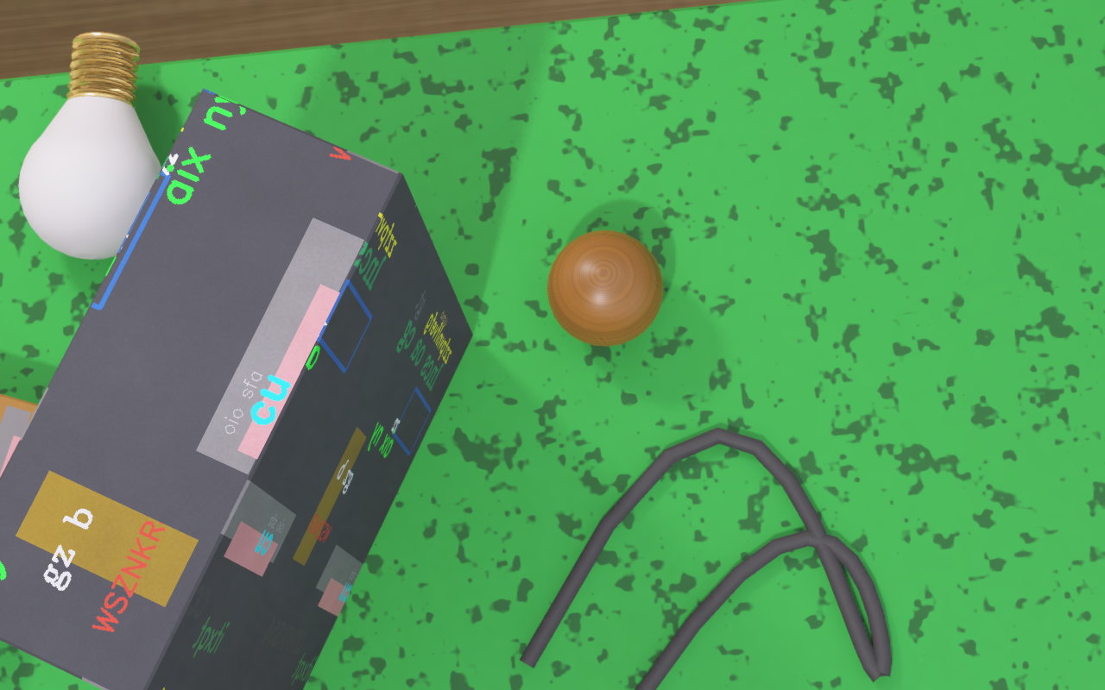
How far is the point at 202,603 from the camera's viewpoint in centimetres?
53.1

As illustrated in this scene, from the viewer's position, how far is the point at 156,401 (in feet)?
1.743

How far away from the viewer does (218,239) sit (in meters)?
0.541

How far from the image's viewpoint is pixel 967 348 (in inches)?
28.42

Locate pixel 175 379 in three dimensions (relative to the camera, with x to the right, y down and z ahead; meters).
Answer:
(-0.103, 0.010, 0.532)

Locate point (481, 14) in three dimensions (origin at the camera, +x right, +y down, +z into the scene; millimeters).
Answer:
(-50, -234, 1372)

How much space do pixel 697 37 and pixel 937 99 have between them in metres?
0.095

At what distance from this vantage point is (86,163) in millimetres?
703

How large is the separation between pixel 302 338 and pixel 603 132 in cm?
24.8

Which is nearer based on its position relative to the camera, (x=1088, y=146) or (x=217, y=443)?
(x=217, y=443)

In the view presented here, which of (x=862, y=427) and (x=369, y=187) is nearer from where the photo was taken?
(x=369, y=187)

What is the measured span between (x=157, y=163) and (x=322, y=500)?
0.588ft

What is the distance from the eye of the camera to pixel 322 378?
1.811 ft

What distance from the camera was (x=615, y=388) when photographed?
0.726m

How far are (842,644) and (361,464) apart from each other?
0.190 meters

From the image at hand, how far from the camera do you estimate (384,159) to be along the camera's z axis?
29.62 inches

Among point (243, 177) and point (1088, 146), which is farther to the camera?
point (1088, 146)
